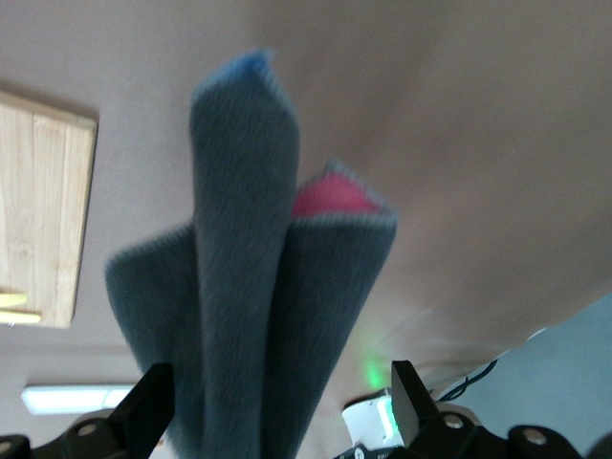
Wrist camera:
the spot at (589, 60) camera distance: 33.1 cm.
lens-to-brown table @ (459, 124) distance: 36.1 cm.
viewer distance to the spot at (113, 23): 26.0 cm.
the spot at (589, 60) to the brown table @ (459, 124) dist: 12.0 cm.
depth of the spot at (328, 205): 13.5 cm.
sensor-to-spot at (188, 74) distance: 29.2 cm.
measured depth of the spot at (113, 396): 68.7 cm.
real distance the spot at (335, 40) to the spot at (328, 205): 20.9 cm.
